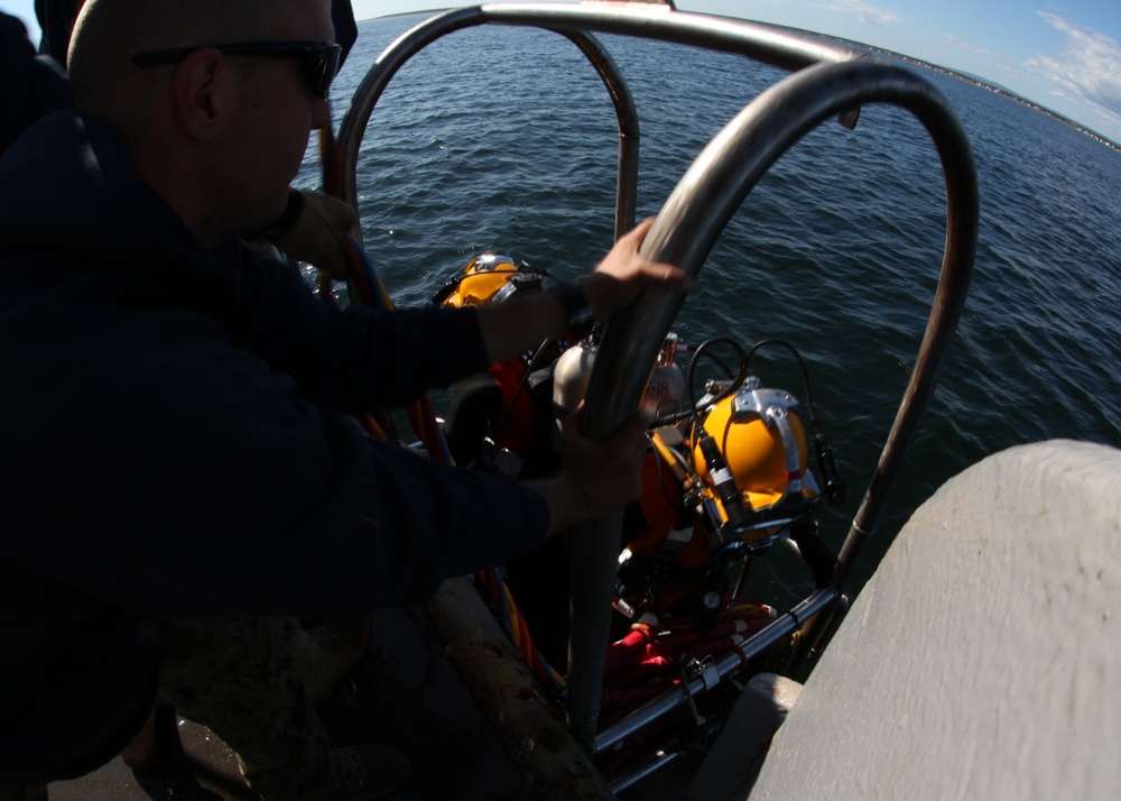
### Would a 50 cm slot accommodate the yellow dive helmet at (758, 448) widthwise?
Yes

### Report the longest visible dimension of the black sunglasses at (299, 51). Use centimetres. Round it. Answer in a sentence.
I'd say 17 cm.

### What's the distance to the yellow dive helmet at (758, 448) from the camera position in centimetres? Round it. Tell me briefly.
Approximately 147 cm.

